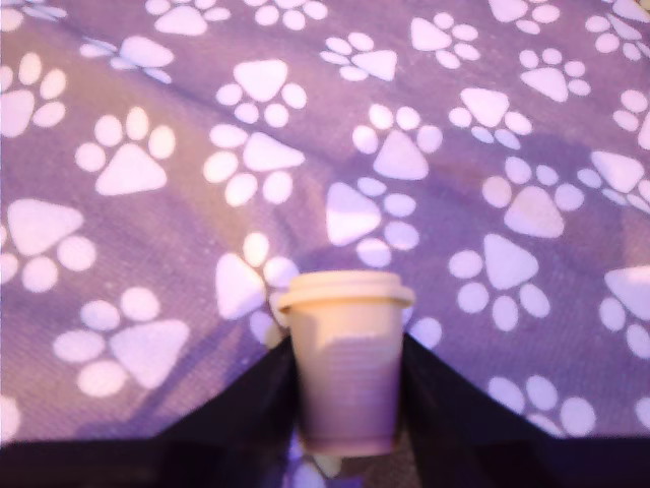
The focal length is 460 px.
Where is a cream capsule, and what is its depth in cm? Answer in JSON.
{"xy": [345, 356], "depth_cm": 10.5}
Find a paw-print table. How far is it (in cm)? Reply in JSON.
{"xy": [152, 112], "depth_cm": 16.4}
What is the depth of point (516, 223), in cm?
16.3
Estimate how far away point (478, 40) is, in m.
0.202
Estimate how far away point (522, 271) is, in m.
0.154
